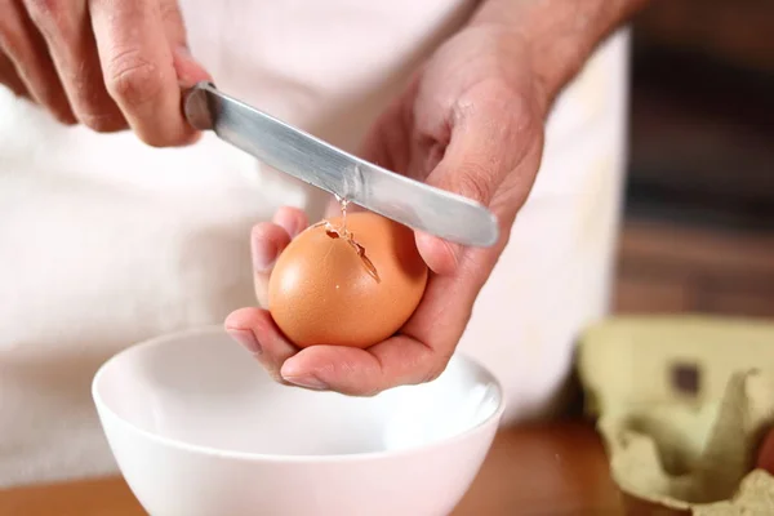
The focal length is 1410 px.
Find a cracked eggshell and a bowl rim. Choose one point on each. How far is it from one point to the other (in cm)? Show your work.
Cracked eggshell: pixel (347, 283), depth ≈ 48.5 cm
Bowl rim: pixel (281, 457), depth ≈ 45.5 cm
Offset across the image ≈ 5.9 cm
Depth offset = 48.5 - 45.5 = 3.0 cm
Straight-line distance = sqrt(offset across the image^2 + depth offset^2) = sqrt(5.9^2 + 3.0^2) = 6.6 cm
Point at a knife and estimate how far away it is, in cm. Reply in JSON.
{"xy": [341, 170], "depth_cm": 47.8}
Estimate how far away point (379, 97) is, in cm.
63.3
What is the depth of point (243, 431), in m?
0.58
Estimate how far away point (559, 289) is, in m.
0.69
